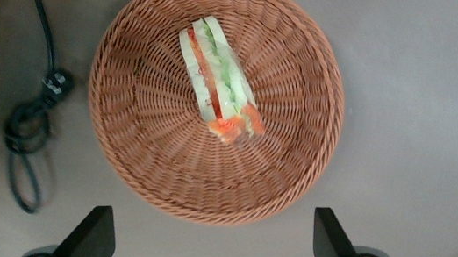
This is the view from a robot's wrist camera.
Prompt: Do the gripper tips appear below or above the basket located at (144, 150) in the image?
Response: below

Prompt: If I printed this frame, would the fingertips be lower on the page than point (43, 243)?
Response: no

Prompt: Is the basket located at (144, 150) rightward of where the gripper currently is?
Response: no

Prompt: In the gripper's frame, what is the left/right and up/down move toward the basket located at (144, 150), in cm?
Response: left: 11.4; down: 5.6

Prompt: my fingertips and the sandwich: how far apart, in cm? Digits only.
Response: 18.3

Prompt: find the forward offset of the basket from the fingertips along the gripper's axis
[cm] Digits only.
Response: 27.7

